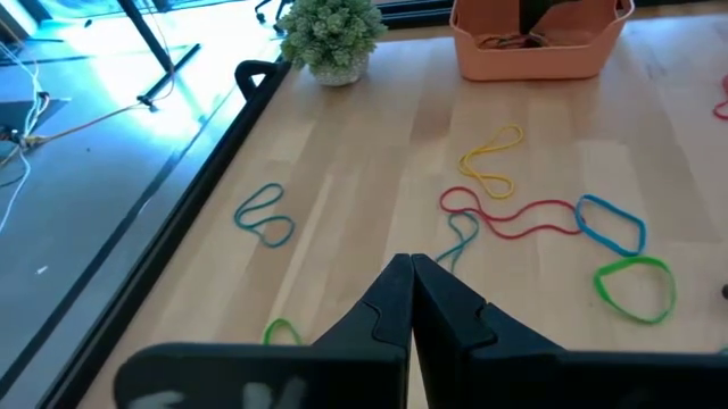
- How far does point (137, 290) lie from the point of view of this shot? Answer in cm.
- Approx. 37.5 centimetres.
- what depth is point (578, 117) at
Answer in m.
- Approx. 0.428 metres.
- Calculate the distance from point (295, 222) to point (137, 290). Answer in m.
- Approx. 0.174 metres.
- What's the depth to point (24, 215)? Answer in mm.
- Approx. 1969 millimetres.
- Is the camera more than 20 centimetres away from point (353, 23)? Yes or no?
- Yes.
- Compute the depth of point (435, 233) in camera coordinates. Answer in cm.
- Approx. 36.4 centimetres.
